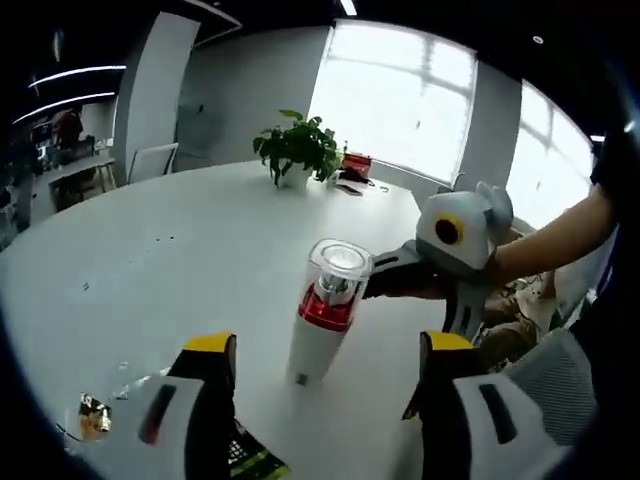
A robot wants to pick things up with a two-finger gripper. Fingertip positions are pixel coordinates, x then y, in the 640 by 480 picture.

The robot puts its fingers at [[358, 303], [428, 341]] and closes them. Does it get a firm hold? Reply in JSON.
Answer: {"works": false, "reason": "finger_hits_object"}

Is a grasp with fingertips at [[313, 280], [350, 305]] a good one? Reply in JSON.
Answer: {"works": false, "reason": "too_narrow"}

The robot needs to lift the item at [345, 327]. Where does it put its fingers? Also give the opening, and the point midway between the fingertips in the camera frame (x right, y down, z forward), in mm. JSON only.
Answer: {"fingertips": [[287, 278], [376, 306]], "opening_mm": 64, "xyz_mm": [5, 36, 140]}

